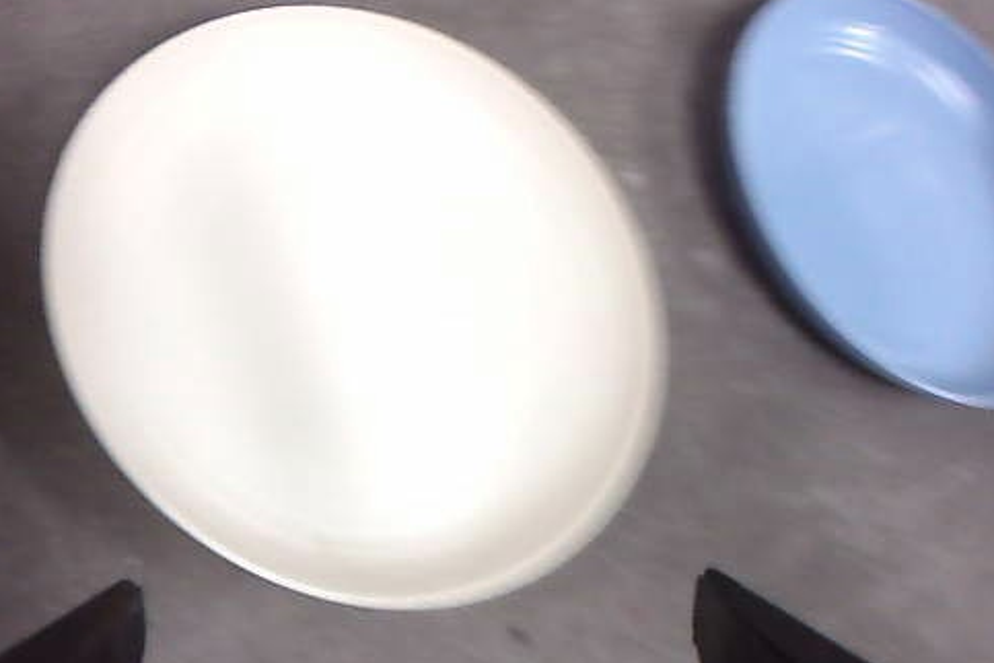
**whats the distance gripper tips -> the blue plate at x=898, y=169**
~39.9 centimetres

**How much further along its pointing direction must the tool tip go to reach the level of the white plate at x=350, y=278?**
~20.6 centimetres

**Follow the gripper's pointing line: does it get within 5 centimetres of the white plate at x=350, y=278? Yes or no?**
yes

